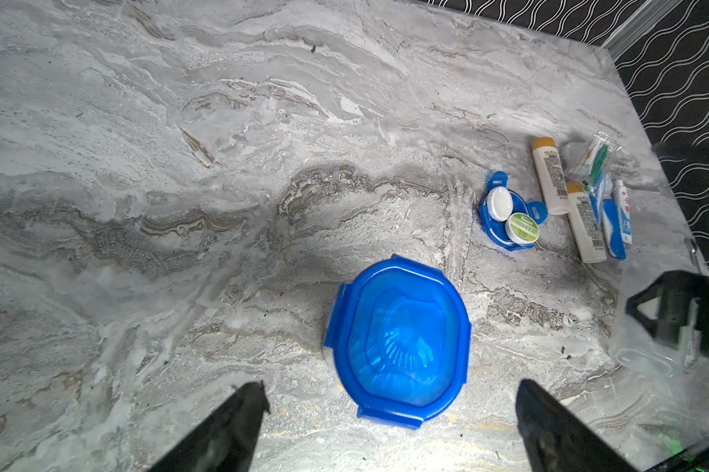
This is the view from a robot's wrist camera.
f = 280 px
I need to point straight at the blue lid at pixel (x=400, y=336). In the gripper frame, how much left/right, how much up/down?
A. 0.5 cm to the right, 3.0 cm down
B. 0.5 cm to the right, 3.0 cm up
A

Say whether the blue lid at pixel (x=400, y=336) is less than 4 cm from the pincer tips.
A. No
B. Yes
A

